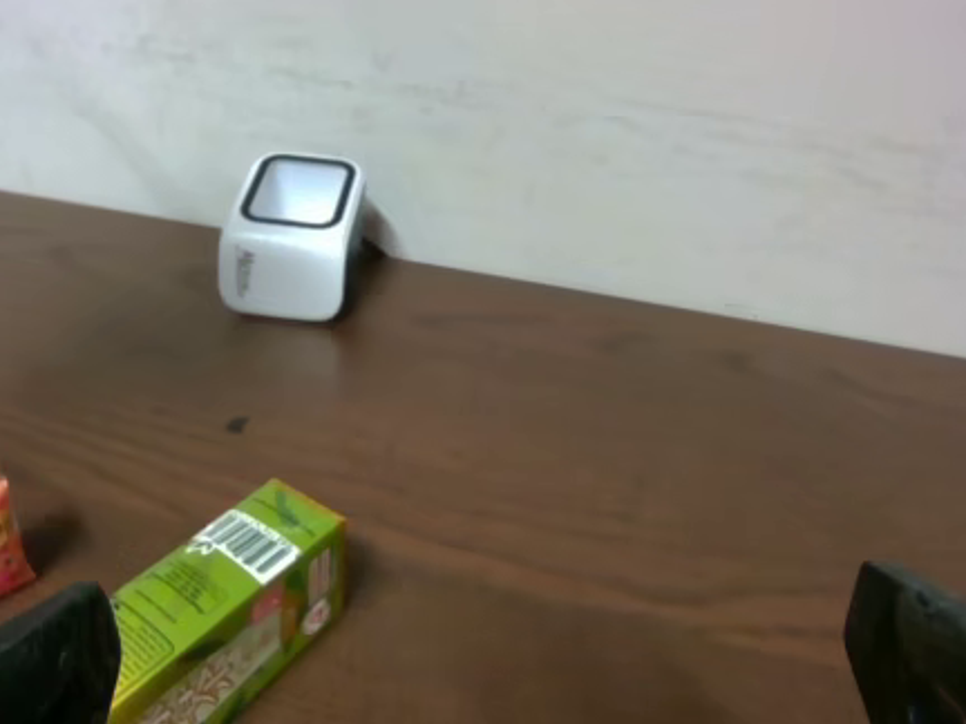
Q: Which sideways error, right or left from the camera's view, does the white scanner have when the gripper is the reference? Format: JSON
A: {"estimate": "left"}
Q: If the camera pans left, does the white scanner leave the frame earlier or later than whatever is at the centre right now? Format: JSON
A: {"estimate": "later"}
